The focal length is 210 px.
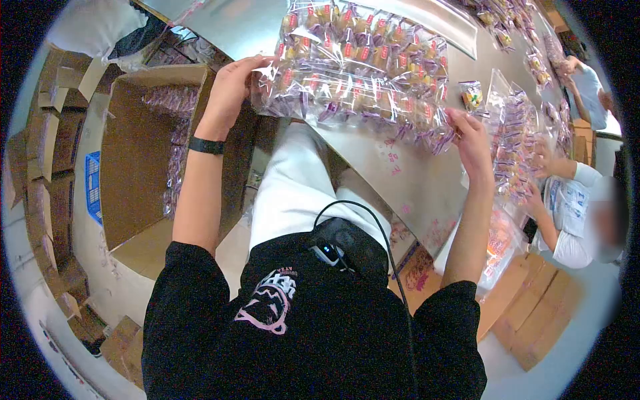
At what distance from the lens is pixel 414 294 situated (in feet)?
2.839

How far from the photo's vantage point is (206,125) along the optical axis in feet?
0.800

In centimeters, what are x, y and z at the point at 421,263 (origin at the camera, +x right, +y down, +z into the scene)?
(56.5, 35.3, 95.9)

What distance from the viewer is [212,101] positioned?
24.0 centimetres

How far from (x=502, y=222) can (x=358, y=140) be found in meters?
0.509

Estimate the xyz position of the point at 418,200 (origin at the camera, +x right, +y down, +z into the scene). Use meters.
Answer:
(0.225, 0.005, 0.410)

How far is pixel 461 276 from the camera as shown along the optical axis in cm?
29.1

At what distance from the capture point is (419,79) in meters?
0.290

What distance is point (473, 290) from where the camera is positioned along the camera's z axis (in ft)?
0.870

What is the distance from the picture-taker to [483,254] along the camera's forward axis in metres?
0.266

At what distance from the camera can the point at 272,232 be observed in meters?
0.449

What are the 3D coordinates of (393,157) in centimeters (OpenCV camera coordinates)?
(15.4, -8.1, 38.3)

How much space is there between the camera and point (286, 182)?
0.458 metres
